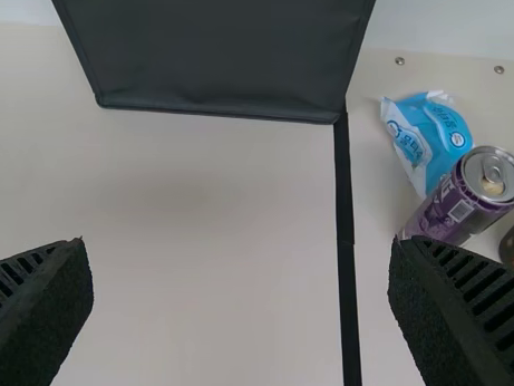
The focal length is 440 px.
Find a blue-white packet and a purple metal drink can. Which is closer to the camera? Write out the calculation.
Blue-white packet: pixel (430, 133), depth ≈ 47.0 cm
Purple metal drink can: pixel (485, 185), depth ≈ 33.9 cm
Depths: 33.9 < 47.0
Closer to the camera: purple metal drink can
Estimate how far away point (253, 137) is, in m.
0.520
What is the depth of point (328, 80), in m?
0.476
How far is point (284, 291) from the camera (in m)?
0.446
